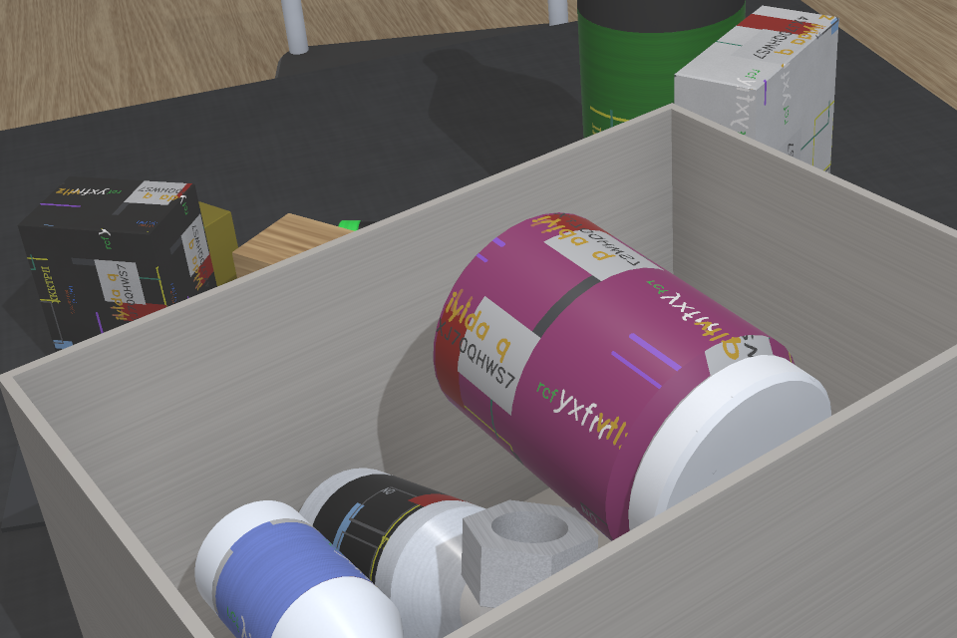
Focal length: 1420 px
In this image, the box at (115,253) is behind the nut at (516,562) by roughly 286 mm.
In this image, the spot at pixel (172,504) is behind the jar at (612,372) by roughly 94 mm.
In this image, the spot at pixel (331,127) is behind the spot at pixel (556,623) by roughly 640 mm.
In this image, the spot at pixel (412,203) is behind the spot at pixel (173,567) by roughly 361 mm.
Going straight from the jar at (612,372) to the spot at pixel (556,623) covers 94 mm.
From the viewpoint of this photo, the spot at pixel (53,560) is 653 mm away.
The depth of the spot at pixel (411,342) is 574 mm.
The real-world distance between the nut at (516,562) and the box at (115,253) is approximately 363 mm.
